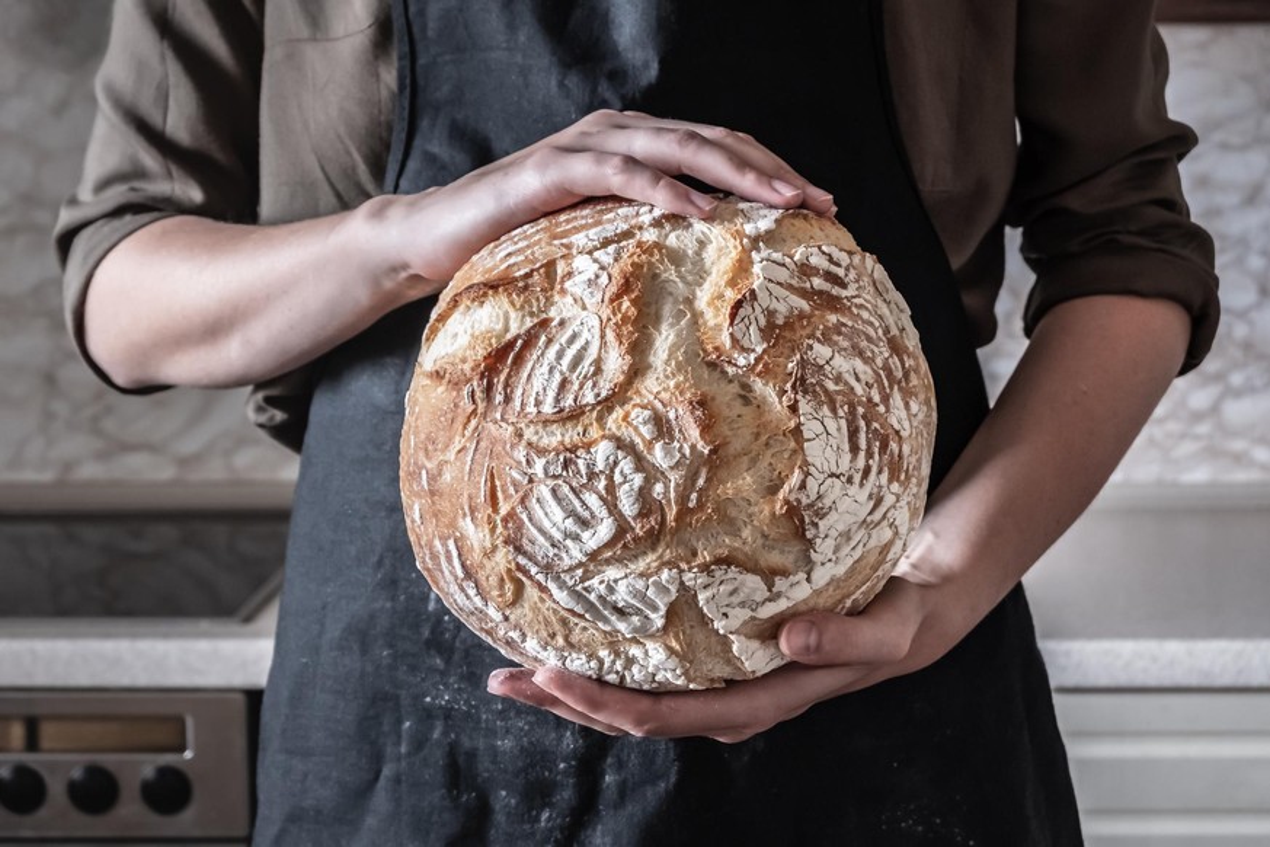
| width of the round sourdough loaf near column 664, row 438 | 0.23 meters. |
